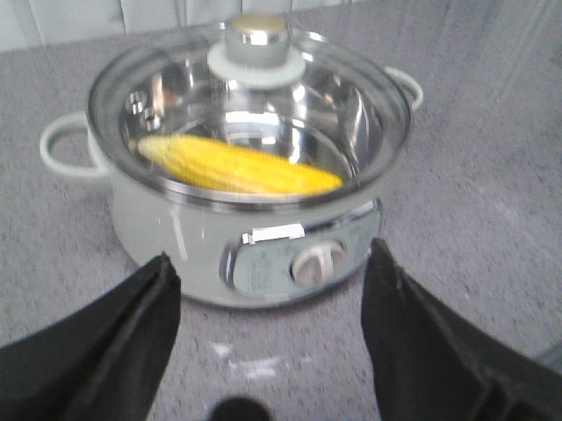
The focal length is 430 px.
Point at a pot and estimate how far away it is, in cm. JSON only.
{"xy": [244, 82], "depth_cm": 28.5}
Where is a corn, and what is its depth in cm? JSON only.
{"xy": [205, 162], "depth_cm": 33.5}
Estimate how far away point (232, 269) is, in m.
0.279
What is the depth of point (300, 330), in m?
0.341
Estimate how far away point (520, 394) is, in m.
0.062
